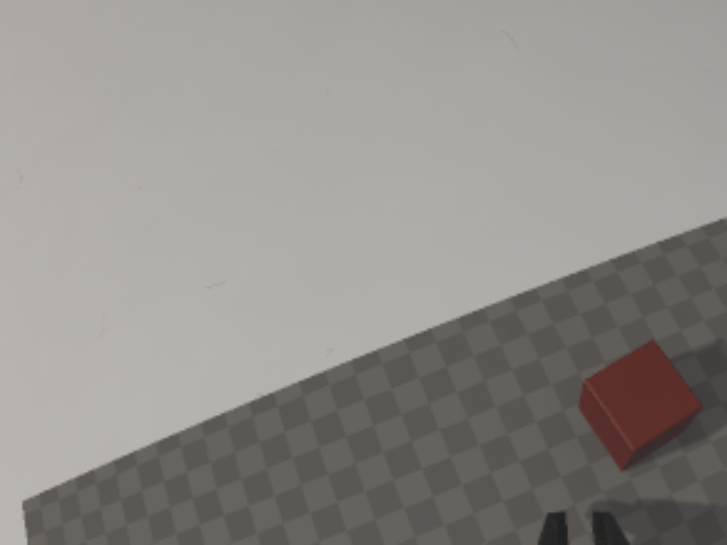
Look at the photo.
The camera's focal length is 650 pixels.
Query: Tell me how far into the scene the cube seen at (638, 404) sits, measured from the camera. Give it in cm.
Result: 15cm
Query: Can you measure the cube seen at (638, 404) to pixel (314, 272) (cm)?
Result: 12cm
Query: How far away from the viewer does pixel (402, 424) sit (cm)?
Result: 19cm
Query: In this photo, does pixel (446, 230) lie less than 31cm from the point the shot was taken from? (yes/no)
Result: Yes
